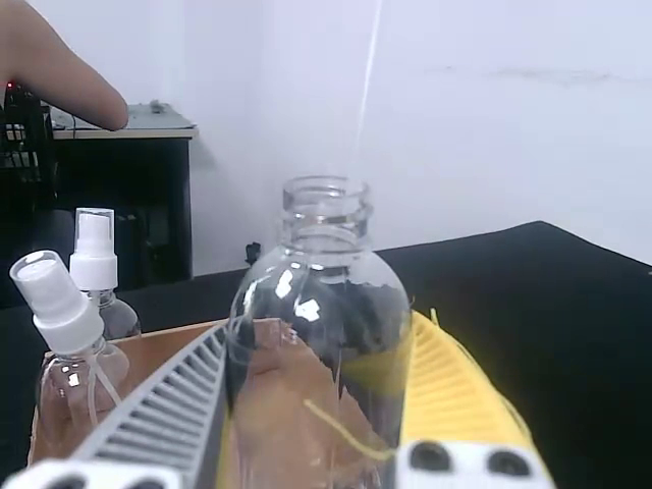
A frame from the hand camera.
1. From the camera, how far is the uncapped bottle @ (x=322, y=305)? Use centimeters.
Approx. 10 cm.
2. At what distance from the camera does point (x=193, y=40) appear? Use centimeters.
Approx. 160 cm.
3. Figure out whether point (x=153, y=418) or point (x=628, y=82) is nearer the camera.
Point (x=153, y=418).
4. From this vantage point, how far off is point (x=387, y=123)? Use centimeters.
Approx. 104 cm.
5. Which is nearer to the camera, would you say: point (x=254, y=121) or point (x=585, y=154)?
Point (x=585, y=154).
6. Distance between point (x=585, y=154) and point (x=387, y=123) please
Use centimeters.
Approx. 46 cm.
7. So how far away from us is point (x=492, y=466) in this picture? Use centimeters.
Approx. 7 cm.
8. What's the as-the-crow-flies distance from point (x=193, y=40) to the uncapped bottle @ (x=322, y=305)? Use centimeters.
Approx. 171 cm.
